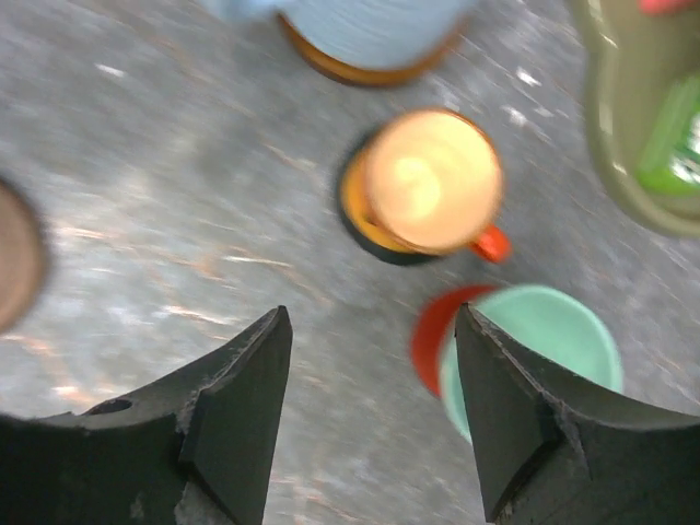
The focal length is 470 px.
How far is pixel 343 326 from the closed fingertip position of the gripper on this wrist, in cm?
11.8

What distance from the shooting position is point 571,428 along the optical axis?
0.060 m

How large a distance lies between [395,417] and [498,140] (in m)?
0.173

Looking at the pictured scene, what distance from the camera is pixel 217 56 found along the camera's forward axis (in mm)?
247

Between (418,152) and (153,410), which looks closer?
(153,410)

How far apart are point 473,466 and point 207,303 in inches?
7.28

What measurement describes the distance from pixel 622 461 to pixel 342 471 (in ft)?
0.808

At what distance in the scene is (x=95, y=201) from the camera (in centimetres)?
24.1

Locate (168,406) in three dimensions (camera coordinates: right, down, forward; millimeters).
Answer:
(-28, 22, 75)

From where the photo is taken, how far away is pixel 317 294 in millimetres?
262

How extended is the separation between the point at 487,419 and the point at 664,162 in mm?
238

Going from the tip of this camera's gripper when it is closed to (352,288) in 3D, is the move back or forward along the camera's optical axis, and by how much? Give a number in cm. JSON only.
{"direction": "forward", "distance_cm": 11.6}

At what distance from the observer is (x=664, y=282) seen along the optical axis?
0.300 m

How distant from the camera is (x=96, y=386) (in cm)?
24.7

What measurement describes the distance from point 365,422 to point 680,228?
22.9cm

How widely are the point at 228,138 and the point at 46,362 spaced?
14.4 cm

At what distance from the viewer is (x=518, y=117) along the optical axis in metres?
0.276

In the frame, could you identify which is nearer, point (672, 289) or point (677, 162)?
point (677, 162)

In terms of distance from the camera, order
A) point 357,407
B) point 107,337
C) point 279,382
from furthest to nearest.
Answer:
point 357,407, point 107,337, point 279,382

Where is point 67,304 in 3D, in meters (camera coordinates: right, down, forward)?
(-0.140, 0.021, 0.242)

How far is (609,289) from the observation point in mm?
293

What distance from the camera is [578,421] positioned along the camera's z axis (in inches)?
2.39

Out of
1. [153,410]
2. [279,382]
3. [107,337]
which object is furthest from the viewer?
[107,337]

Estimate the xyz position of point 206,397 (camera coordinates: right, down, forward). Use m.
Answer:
(-0.024, 0.023, 0.081)

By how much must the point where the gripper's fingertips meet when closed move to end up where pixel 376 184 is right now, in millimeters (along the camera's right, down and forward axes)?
(5, -52, 60)

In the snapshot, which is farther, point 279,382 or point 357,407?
point 357,407

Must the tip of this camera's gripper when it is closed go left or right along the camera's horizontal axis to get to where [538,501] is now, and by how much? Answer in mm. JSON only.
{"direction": "right", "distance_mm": 22}
